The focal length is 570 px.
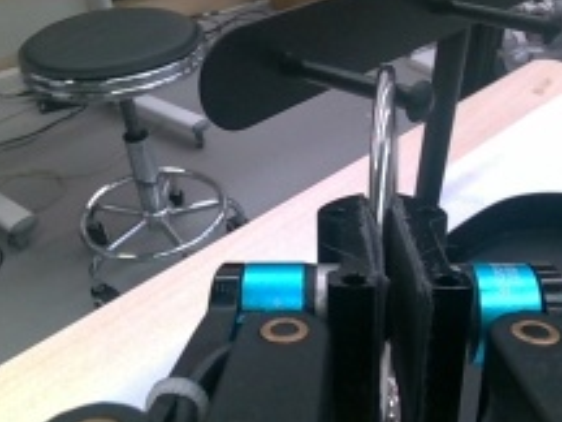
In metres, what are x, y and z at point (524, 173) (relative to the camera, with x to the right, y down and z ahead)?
(0.185, -0.029, 0.417)

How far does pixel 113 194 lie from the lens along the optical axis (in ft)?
4.704

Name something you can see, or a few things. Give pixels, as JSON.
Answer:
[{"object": "key ring", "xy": [383, 144]}]

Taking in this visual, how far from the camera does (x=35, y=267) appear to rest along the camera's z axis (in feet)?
4.267

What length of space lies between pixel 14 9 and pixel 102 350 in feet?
4.770

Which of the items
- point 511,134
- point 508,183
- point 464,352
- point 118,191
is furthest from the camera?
point 118,191

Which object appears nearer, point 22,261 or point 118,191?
point 22,261

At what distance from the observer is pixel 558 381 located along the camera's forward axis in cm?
5.9

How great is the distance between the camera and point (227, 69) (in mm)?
133

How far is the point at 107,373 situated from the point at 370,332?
10.12 inches

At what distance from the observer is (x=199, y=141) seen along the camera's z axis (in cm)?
168.9

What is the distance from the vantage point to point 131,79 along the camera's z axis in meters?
0.922

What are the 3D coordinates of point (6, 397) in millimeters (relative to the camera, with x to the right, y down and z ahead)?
(-142, 97, 300)

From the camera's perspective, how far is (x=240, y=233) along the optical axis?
15.92 inches

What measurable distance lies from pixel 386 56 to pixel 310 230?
242 millimetres

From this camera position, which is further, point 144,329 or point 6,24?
point 6,24

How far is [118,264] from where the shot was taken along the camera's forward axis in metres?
1.246

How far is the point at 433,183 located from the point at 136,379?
181 millimetres
